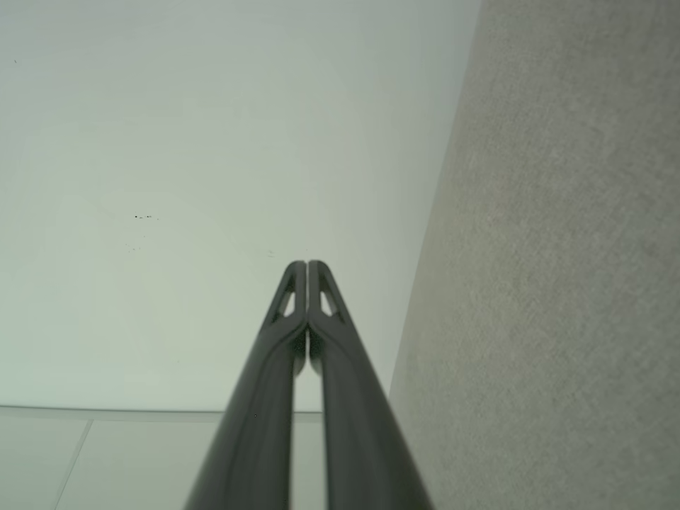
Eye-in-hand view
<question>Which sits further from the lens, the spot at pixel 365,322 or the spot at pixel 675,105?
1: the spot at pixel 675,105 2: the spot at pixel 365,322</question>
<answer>2: the spot at pixel 365,322</answer>
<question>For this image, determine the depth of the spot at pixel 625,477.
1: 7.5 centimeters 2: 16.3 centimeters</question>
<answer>2: 16.3 centimeters</answer>
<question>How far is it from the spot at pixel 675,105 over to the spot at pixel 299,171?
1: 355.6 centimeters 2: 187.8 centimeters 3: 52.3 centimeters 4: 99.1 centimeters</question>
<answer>3: 52.3 centimeters</answer>
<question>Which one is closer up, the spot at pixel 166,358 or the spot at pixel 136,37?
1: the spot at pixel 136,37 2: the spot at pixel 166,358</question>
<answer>1: the spot at pixel 136,37</answer>
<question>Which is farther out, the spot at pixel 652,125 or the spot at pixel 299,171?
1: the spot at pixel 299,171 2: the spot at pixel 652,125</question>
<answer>1: the spot at pixel 299,171</answer>
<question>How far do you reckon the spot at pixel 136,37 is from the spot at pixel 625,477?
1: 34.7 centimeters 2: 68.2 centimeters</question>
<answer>2: 68.2 centimeters</answer>
